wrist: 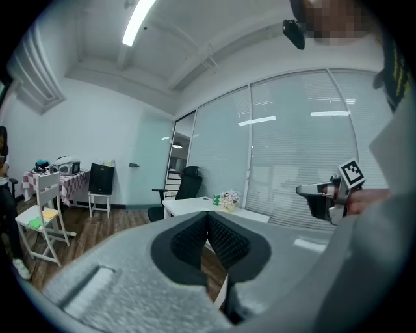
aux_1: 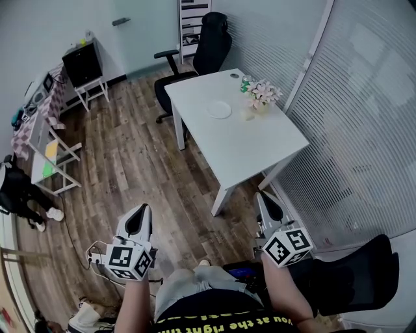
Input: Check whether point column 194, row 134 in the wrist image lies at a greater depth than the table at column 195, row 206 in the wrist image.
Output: Yes
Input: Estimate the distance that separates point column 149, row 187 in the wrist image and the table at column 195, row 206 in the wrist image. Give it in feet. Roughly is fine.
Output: ~6 ft
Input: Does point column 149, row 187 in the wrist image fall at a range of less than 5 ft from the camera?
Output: No
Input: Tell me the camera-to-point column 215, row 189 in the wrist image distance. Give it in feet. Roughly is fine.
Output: ~4 ft
